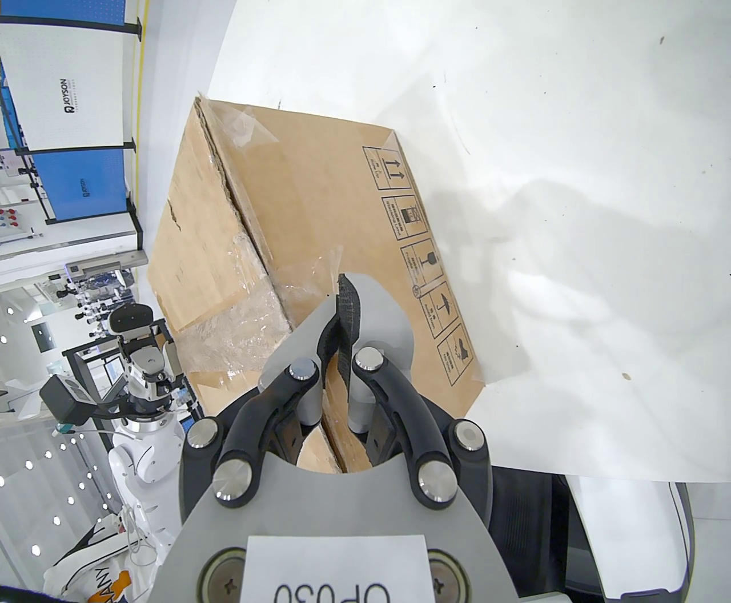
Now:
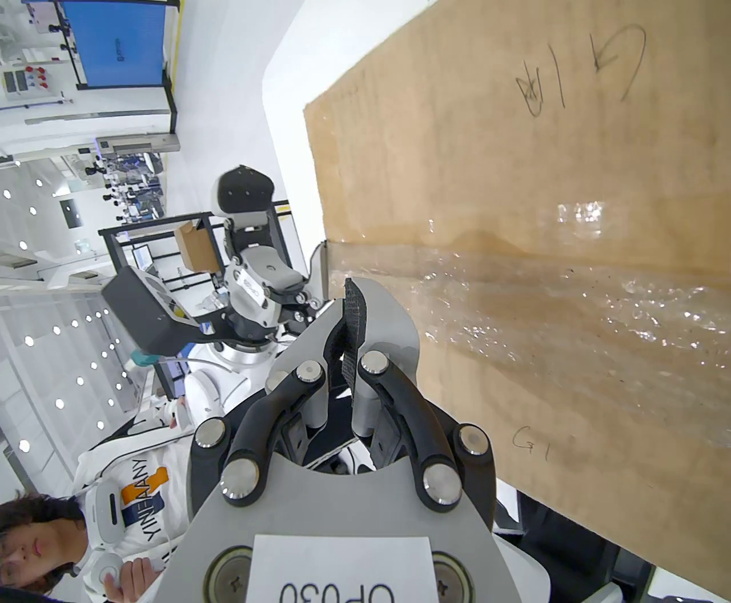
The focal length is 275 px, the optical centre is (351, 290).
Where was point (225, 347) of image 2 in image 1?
[128, 421]
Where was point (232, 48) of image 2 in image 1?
hidden
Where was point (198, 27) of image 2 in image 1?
[154, 162]
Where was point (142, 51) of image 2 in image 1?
[106, 185]
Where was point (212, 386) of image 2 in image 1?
[127, 456]
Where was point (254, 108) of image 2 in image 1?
hidden
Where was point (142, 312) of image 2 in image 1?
[63, 397]
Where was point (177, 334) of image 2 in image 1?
[82, 408]
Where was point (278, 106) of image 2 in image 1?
hidden
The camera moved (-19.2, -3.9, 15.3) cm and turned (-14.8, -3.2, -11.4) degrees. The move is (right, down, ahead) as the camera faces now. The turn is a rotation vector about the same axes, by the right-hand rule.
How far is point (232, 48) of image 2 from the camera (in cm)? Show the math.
In image 1: hidden, so can't triangulate
Depth by eye ≈ 188.3 cm
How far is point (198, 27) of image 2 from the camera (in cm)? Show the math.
In image 1: (154, 162)
Lens distortion: too large to triangulate
Depth by eye ≈ 221.2 cm
